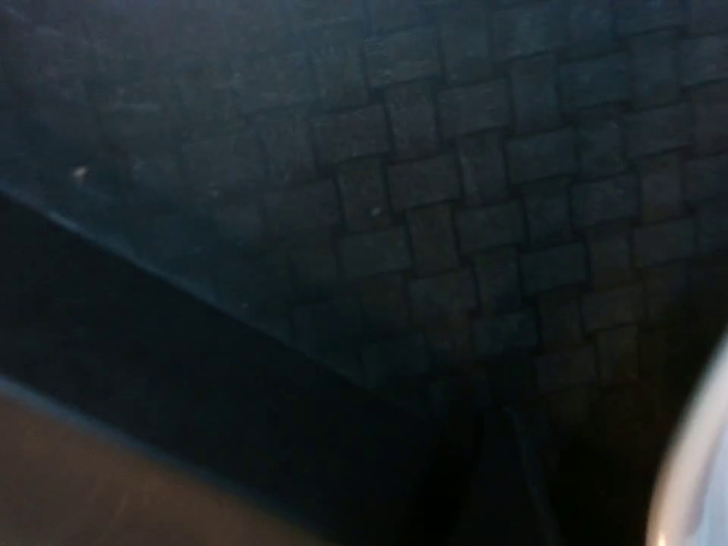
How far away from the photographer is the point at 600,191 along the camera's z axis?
11.8 cm

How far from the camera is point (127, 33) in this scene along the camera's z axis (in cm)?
10.6

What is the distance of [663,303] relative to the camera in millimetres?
124

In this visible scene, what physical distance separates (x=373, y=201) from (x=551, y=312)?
39 millimetres

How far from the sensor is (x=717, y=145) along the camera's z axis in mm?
117

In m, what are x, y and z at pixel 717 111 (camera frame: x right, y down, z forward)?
(0.060, -0.027, 0.115)

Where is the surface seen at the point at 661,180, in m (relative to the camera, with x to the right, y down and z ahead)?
(0.052, -0.016, 0.118)

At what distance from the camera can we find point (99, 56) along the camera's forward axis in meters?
0.107

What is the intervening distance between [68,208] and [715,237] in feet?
0.365

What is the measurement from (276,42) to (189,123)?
19 millimetres

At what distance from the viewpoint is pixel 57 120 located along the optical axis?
10.9 cm

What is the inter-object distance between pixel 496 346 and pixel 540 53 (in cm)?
5.1

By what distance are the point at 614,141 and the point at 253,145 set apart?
61mm

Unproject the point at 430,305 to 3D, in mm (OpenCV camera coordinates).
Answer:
(12, 6, 121)

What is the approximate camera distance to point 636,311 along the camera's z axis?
0.125m

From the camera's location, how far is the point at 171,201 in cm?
11.4

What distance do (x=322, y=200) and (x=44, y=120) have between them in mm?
45

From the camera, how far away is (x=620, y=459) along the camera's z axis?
0.437 ft
